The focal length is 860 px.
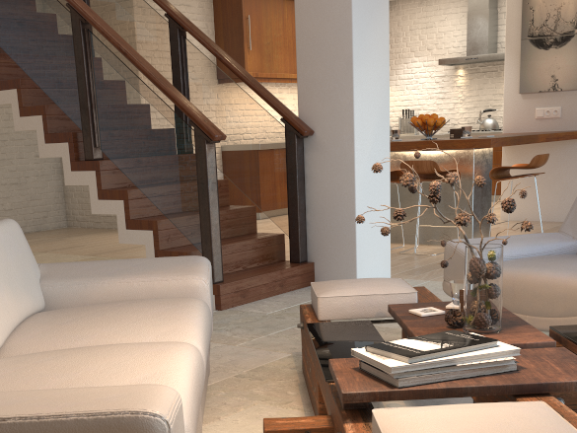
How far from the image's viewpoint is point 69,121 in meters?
6.22

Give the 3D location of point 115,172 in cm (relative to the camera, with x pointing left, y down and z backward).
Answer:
(116, -29, -591)

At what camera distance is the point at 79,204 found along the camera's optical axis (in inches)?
432

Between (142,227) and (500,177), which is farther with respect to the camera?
(500,177)

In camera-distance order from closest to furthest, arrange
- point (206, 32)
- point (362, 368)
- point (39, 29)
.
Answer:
1. point (362, 368)
2. point (39, 29)
3. point (206, 32)

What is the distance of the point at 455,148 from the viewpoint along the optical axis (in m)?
7.20

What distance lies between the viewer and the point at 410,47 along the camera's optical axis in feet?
43.4

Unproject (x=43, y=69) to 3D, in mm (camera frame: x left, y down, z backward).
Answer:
(1673, -985, -6093)

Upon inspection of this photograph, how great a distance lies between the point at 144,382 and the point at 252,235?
3997 millimetres

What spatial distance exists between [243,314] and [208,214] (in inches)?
25.1

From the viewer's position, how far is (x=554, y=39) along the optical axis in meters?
9.17

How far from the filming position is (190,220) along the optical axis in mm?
5415

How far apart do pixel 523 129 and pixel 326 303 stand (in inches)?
258

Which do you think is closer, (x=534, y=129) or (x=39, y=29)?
(x=39, y=29)

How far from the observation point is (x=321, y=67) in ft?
19.3

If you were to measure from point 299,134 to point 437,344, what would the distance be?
3700 millimetres

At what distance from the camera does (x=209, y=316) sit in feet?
11.0

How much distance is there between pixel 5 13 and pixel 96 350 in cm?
437

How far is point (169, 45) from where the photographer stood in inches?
259

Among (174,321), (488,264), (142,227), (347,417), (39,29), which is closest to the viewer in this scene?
(347,417)

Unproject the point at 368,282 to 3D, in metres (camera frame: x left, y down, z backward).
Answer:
(-0.33, 0.27, -3.59)

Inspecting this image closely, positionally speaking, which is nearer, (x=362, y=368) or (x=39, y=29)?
(x=362, y=368)

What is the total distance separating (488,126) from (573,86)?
9.68 feet
